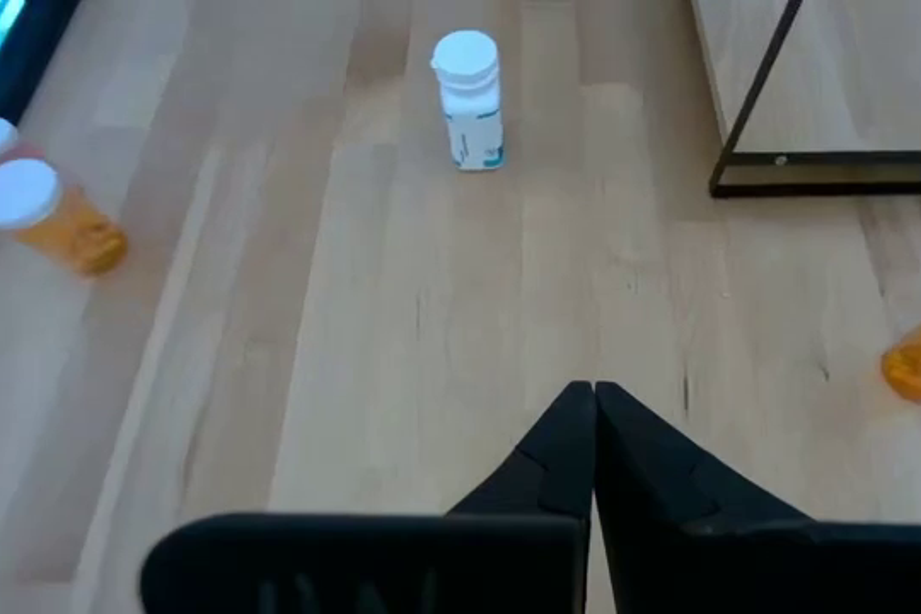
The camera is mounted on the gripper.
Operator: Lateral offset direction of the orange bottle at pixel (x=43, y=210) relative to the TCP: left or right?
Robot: left
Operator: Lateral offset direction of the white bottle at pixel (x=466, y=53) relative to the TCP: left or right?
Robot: left
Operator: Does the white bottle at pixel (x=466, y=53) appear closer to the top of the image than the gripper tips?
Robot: yes
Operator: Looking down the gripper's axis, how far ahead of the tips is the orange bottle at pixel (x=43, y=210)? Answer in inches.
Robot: 8.4 inches
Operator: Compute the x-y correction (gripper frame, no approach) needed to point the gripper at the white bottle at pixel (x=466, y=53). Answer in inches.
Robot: left by 2.3 inches / up by 3.5 inches
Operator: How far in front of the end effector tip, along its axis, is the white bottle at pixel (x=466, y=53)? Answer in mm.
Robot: 272 millimeters
